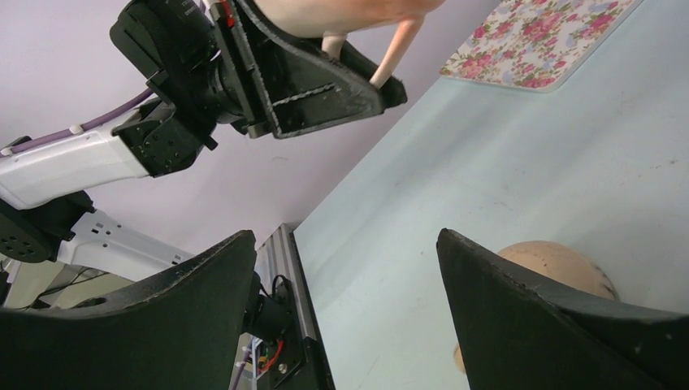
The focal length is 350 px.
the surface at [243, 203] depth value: 0.815 metres
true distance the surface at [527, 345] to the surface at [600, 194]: 0.346 metres
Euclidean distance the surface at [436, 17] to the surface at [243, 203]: 0.594 metres
